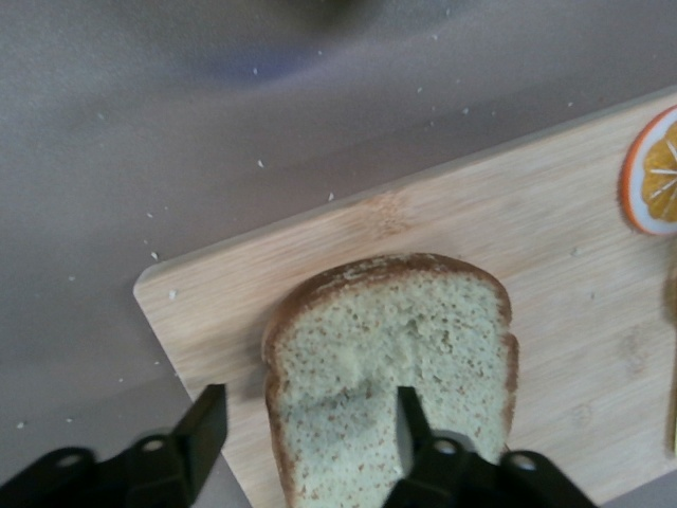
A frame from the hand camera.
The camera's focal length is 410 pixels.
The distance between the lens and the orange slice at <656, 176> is 17.8 cm.
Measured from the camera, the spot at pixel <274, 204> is 16.3 cm away.
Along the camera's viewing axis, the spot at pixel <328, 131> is 15.8 cm out.
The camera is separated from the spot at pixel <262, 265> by 15.6 cm.
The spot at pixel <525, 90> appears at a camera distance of 17.0 cm.
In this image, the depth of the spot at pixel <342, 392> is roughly 16.3 cm.
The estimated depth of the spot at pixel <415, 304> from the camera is 15.7 cm.
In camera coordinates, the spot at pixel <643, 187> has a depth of 17.8 cm.
